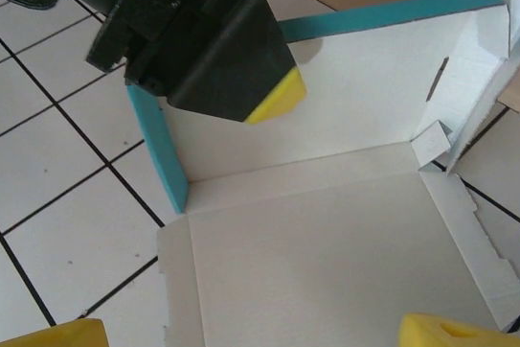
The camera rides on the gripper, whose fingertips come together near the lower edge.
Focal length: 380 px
| gripper approach offset of the paper box at (324,230) | 176 mm |
| the paper box at (324,230) horizontal side vs hand | right |
